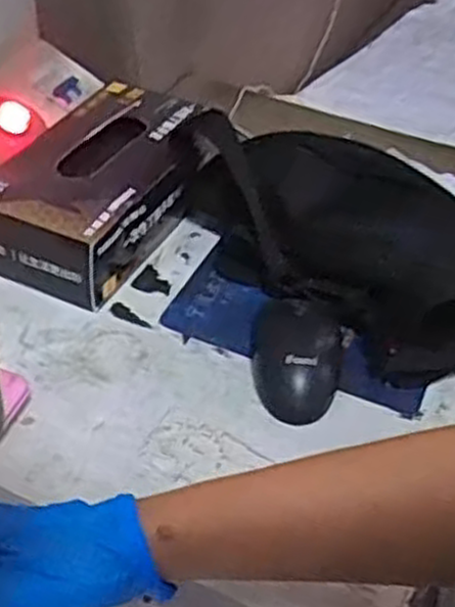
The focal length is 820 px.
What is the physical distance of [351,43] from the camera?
1.995 metres

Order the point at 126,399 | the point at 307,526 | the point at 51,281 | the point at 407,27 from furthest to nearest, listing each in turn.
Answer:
the point at 407,27
the point at 51,281
the point at 126,399
the point at 307,526

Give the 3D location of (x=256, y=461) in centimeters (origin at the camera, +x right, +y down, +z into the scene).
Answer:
(1.8, 10.2, 52.3)

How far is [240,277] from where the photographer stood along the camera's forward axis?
0.640 m

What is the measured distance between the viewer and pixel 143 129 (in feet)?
2.296

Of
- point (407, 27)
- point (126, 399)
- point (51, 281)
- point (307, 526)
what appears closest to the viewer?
point (307, 526)

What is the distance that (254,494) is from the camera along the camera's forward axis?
364mm

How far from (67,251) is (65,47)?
2.660ft

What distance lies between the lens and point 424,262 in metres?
0.610

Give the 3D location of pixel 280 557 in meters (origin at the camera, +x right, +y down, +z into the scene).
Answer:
(0.024, 0.114, 0.363)

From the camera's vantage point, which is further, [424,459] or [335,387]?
[335,387]

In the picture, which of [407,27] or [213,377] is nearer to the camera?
[213,377]

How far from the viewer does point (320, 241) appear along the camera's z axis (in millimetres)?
623

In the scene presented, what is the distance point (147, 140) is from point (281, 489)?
38.5cm

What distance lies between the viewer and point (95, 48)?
129.9 centimetres

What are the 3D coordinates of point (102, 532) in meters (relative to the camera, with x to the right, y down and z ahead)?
(-0.053, 0.099, 0.344)

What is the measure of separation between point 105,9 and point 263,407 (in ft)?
2.802

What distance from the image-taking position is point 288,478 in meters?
0.370

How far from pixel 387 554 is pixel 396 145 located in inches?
30.00

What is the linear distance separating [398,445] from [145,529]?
124 millimetres

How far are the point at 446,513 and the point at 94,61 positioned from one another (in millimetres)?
1132

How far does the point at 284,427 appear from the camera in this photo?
546 mm

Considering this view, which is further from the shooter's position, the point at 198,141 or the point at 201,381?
the point at 198,141
